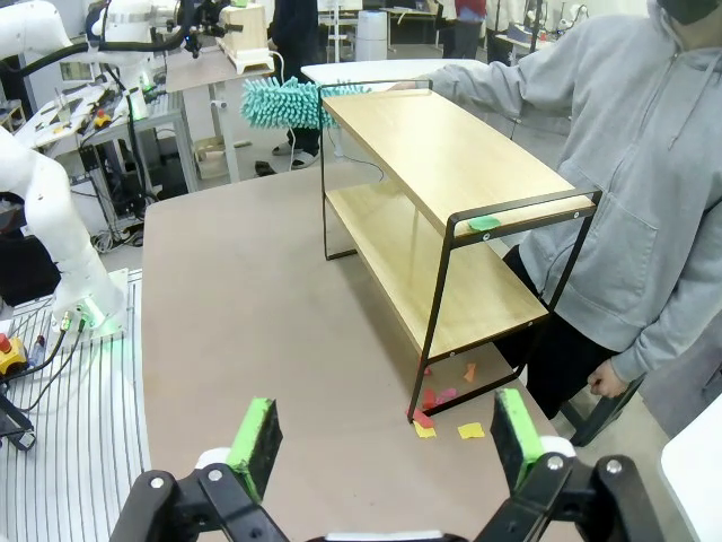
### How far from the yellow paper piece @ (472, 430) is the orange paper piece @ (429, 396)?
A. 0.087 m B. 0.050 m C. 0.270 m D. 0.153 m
A

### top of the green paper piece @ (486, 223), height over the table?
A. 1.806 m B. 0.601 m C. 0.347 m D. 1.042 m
C

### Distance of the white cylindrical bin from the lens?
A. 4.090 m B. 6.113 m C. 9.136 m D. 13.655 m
A

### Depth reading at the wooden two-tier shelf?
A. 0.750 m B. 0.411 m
B

